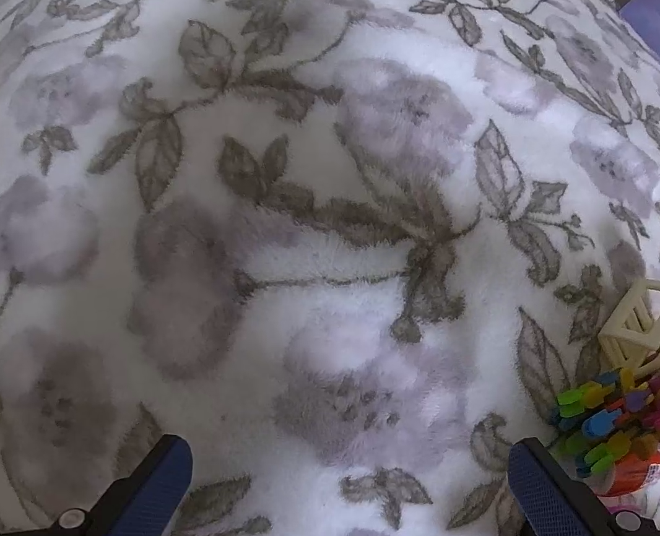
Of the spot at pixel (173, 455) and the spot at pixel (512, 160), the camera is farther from the spot at pixel (512, 160).
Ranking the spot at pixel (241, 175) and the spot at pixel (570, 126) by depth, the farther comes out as the spot at pixel (570, 126).
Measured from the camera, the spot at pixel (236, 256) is 5 in away.
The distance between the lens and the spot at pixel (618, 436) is 4 in.
